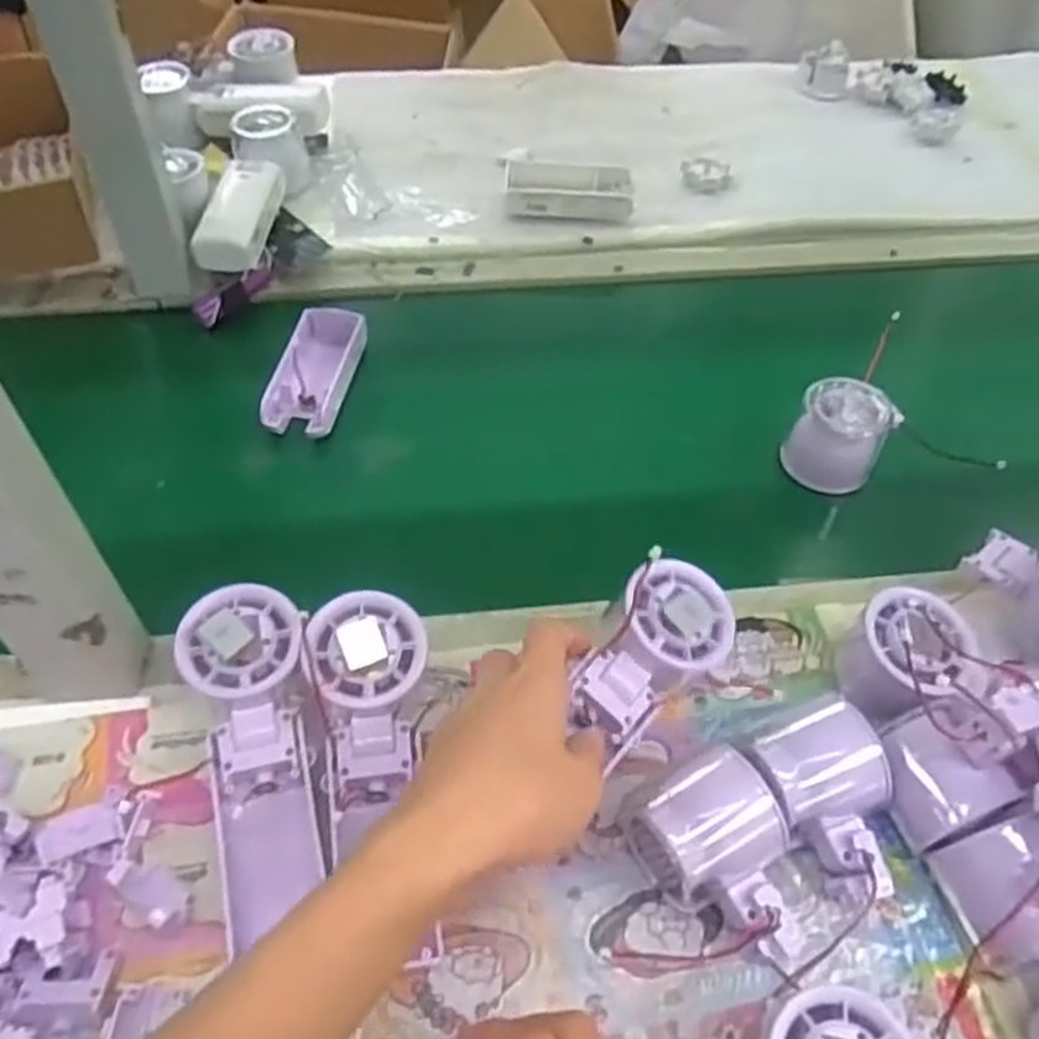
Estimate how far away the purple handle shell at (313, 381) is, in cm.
62.0
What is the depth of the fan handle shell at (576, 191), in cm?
75.1
